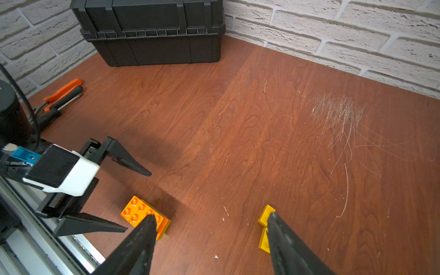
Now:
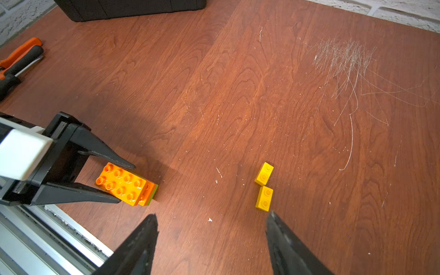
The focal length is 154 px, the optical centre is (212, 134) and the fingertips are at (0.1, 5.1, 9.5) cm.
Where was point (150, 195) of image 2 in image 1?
[165, 229]
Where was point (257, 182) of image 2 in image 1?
[260, 222]
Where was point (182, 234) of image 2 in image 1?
[190, 269]
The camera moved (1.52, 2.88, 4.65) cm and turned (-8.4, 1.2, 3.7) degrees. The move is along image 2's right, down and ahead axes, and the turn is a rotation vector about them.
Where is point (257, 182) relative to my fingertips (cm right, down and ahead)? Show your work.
Same point in image 1: (260, 222)
Lens distortion: small
Without the rotation = (260, 222) rotated by (8.4, -1.2, -3.7) degrees = (258, 191)
Disparity in y = 191 - 182 = 9 px, too small to triangulate
Estimated depth: about 25.7 cm
Right of the camera: about 7.5 cm
Down from the camera: about 7.3 cm
From the fingertips = (right, down, depth) - fingertips = (7.5, 7.3, 25.7) - (0.1, 5.1, 9.5) = (7.4, 2.2, 16.2) cm
If I closed now, would that point be between the fingertips? no
